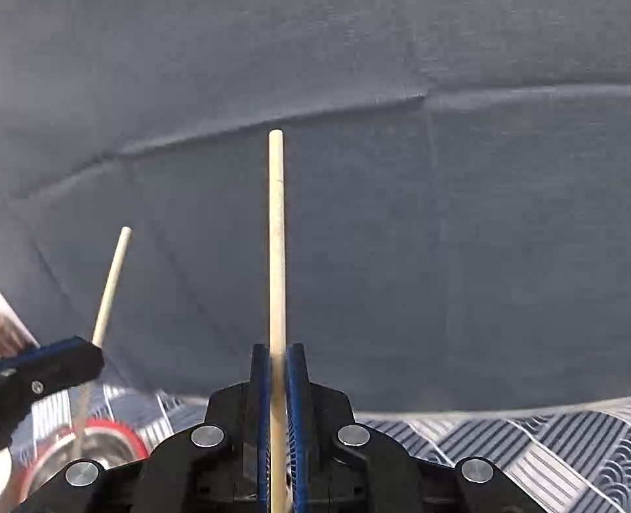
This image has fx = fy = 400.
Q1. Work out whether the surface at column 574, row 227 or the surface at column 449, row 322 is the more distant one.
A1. the surface at column 449, row 322

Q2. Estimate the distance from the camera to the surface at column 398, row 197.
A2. 24.1cm

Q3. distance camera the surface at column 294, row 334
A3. 34.1cm

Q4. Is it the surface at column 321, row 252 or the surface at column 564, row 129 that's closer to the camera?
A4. the surface at column 564, row 129

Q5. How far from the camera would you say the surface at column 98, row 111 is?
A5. 24.2cm

